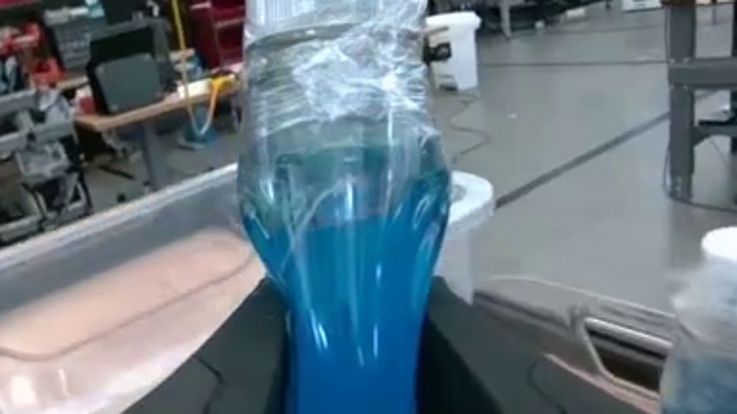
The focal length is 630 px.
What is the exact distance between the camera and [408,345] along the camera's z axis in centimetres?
9.0

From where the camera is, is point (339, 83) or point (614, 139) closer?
point (339, 83)

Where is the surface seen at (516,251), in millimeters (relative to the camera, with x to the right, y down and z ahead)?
(527, 159, 2366)

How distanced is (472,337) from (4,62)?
215.7 centimetres

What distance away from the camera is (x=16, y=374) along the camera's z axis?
12.37 inches

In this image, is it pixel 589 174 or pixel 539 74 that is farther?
pixel 539 74

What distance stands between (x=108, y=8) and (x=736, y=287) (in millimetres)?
4349

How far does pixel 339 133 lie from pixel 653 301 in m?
2.05

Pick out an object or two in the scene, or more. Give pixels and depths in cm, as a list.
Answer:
- bottle [345,212]: 9.0 cm

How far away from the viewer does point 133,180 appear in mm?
3488

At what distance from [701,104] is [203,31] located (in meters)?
2.90

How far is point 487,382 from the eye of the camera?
0.07 m

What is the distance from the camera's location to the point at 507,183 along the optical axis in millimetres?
2988

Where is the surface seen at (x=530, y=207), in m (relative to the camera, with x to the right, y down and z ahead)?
(0.659, -0.002, 2.712)

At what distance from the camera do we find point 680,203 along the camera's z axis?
2.53 m

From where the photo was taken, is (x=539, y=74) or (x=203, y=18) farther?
(x=539, y=74)

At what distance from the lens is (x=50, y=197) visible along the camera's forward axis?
80.11 inches

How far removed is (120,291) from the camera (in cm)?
35.7
